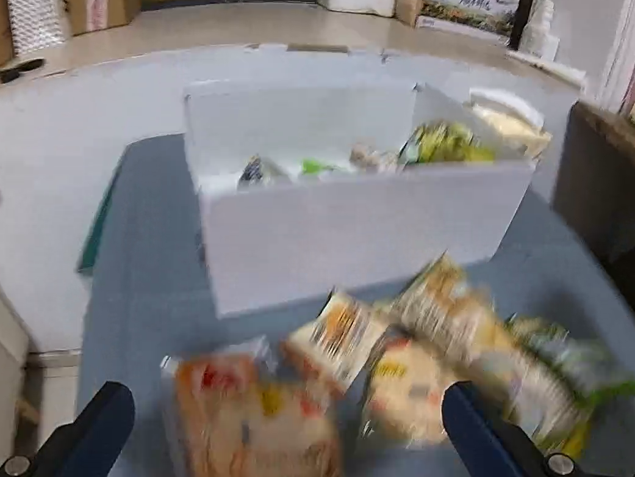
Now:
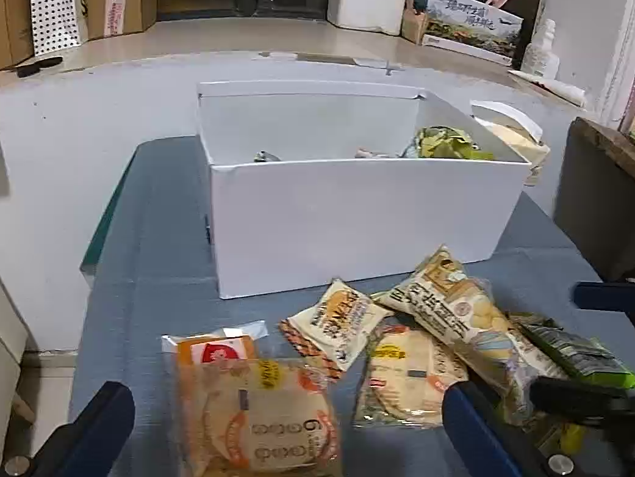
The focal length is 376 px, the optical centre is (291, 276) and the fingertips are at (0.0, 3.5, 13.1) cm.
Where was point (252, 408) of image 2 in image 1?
[255, 438]
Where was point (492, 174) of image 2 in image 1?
[495, 178]
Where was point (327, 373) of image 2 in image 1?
[329, 394]
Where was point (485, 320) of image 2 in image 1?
[488, 337]
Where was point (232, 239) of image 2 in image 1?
[227, 261]
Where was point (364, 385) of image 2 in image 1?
[366, 405]
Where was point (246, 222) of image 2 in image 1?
[240, 244]
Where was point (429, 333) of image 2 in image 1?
[430, 347]
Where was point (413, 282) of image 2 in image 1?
[414, 295]
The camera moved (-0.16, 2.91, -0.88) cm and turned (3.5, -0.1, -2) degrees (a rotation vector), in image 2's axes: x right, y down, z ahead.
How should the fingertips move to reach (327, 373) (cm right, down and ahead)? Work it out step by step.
In image 1: (329, 394)
Lens distortion: small
Without the rotation = (329, 394) rotated by (-3.5, 0.1, 2) degrees = (326, 421)
Parallax in y = 421 − 373 = 48 px
Pixels from centre = 421 − 276 = 145 px
Depth = (focal length × move down − pixels from centre × move ahead) / parallax = (376 × 2.91 − 145 × (-0.88)) / 48 = (1094.16 − (-127.6)) / 48 = 1221.76 / 48 = 25.5 cm
Right of the camera ≈ 2.6 cm
Down from the camera ≈ 6.7 cm
Offset = (right, down, depth) − fingertips = (2.6, 6.7, 25.5) − (0.0, 3.5, 13.1) = (2.6, 3.2, 12.4) cm
Between the fingers? no
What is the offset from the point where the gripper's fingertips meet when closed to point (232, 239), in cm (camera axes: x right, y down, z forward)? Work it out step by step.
In image 1: (227, 261)
Lens distortion: small
Without the rotation = (227, 261) rotated by (-3.5, 0.1, 2) degrees = (228, 282)
Parallax in y = 282 − 239 = 43 px
Pixels from centre = 282 − 276 = 6 px
Depth = (focal length × move down − pixels from centre × move ahead) / parallax = (376 × 2.91 − 6 × (-0.88)) / 43 = (1094.16 − (-5.28)) / 43 = 1099.44 / 43 = 25.6 cm
Right of the camera = (x − centre x) × depth / focal length = (232 − 291) × 25.6 / 376 = -4.0 cm
Down from the camera = (y − centre y) × depth / focal length = (239 − 276) × 25.6 / 376 = -2.5 cm
Offset = (right, down, depth) − fingertips = (-4.0, -2.5, 25.6) − (0.0, 3.5, 13.1) = (-4.0, -6.0, 12.5) cm
Between the fingers? no
